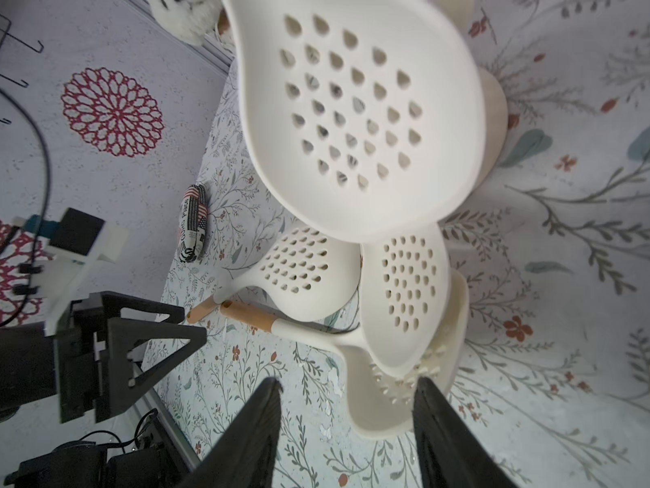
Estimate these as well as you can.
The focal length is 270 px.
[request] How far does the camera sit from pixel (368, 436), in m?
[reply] Close to 0.142 metres.
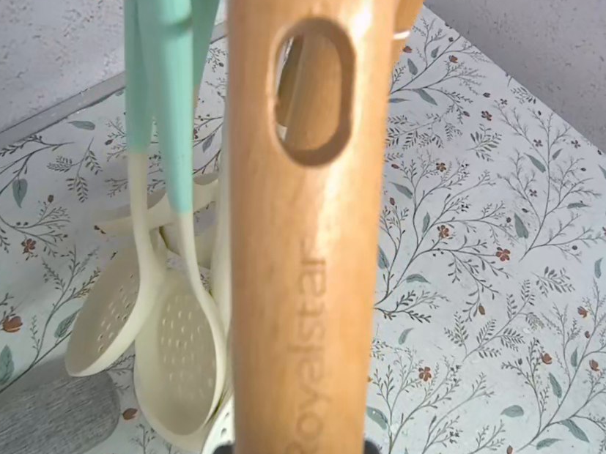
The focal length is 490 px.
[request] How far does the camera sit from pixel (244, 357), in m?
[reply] Close to 0.062 metres.
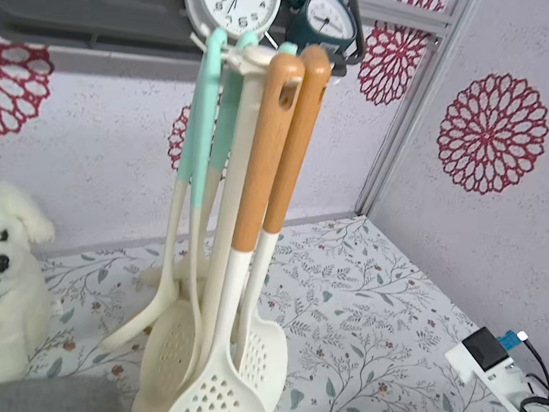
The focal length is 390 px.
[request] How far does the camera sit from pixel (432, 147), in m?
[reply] Close to 0.918 metres.
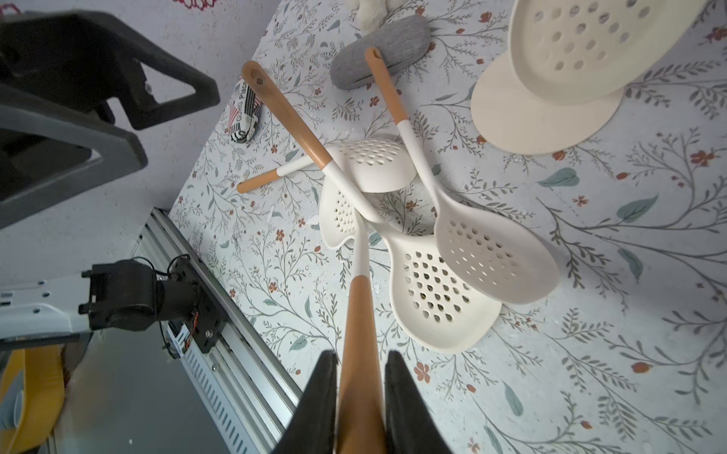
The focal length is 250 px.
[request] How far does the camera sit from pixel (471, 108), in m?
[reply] Close to 0.318 metres.
